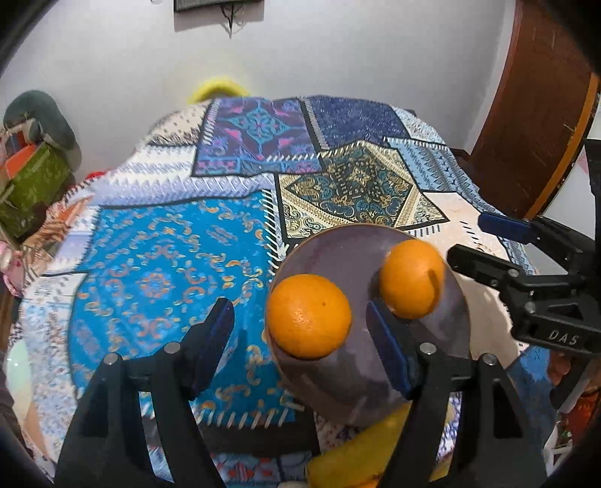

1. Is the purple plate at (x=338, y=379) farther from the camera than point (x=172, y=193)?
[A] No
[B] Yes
[A] No
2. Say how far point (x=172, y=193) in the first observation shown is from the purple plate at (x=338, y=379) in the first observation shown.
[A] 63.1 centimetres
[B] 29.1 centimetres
[B] 29.1 centimetres
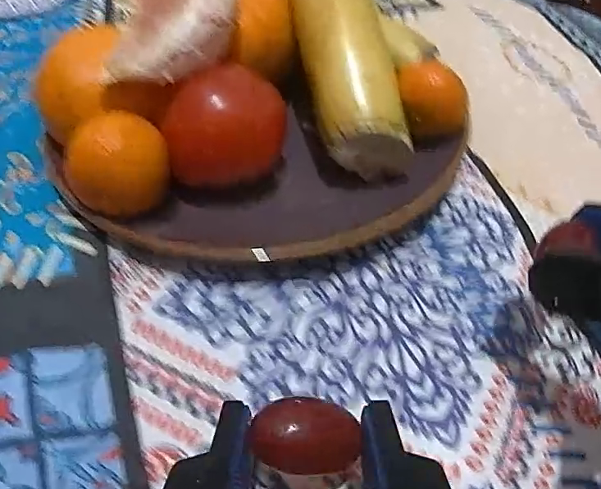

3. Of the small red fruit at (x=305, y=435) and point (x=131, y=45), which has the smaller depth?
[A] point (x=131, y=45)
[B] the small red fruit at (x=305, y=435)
[B] the small red fruit at (x=305, y=435)
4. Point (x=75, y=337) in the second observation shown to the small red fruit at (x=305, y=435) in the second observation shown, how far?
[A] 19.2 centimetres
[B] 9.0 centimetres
[B] 9.0 centimetres
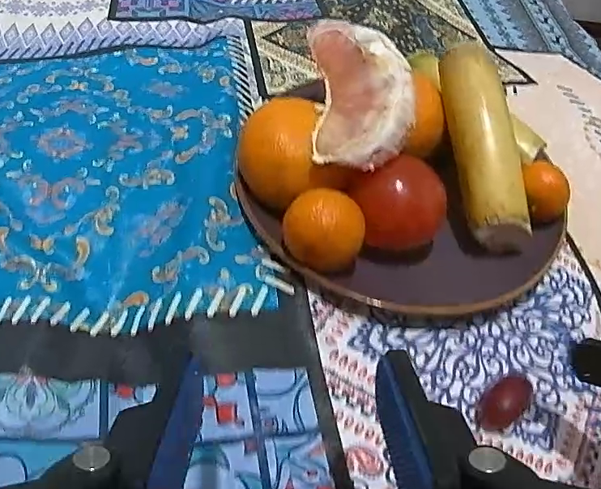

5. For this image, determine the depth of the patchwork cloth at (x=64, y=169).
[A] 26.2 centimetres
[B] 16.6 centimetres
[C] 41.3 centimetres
[A] 26.2 centimetres
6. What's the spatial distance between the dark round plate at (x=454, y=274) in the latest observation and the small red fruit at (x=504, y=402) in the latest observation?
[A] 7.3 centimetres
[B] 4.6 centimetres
[A] 7.3 centimetres
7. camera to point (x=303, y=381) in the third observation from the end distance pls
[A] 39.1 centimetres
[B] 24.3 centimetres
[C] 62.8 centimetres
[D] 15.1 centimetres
[D] 15.1 centimetres
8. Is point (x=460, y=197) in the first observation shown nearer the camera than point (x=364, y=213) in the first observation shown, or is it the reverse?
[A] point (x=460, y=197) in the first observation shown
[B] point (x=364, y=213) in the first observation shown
[B] point (x=364, y=213) in the first observation shown
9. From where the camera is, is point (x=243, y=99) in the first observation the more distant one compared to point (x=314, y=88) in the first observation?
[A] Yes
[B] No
[B] No
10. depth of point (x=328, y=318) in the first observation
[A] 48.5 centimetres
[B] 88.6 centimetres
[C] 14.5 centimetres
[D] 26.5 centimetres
[C] 14.5 centimetres
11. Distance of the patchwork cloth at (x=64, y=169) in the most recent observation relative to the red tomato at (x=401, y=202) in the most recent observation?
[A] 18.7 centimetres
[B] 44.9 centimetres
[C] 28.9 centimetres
[A] 18.7 centimetres
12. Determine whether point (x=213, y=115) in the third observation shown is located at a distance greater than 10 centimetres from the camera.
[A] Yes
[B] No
[A] Yes
